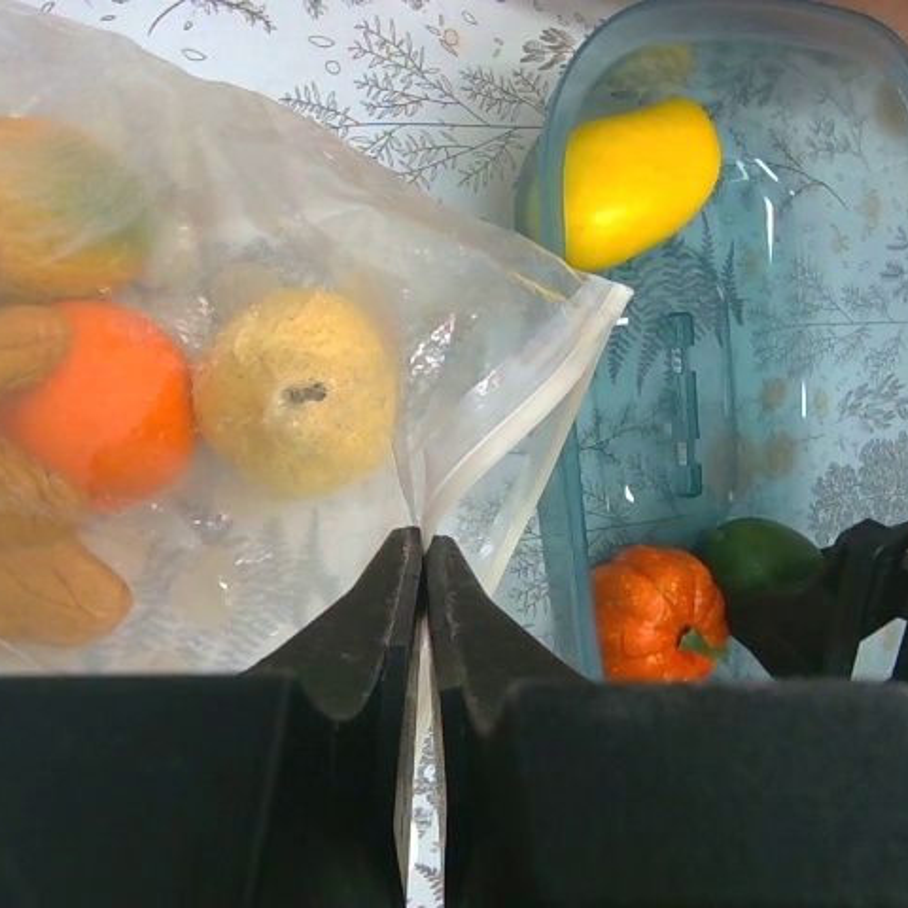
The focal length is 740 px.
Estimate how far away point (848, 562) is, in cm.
32.5
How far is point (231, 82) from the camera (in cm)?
30.6
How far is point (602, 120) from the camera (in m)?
0.34
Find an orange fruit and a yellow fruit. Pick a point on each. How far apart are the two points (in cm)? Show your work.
Orange fruit: pixel (106, 420), depth ≈ 22.7 cm
Yellow fruit: pixel (296, 386), depth ≈ 23.8 cm
Difference across the image ≈ 5.8 cm
Depth difference = 23.8 - 22.7 = 1.1 cm
Total distance = sqrt(difference across the image^2 + depth difference^2) = sqrt(5.8^2 + 1.1^2) = 5.9 cm
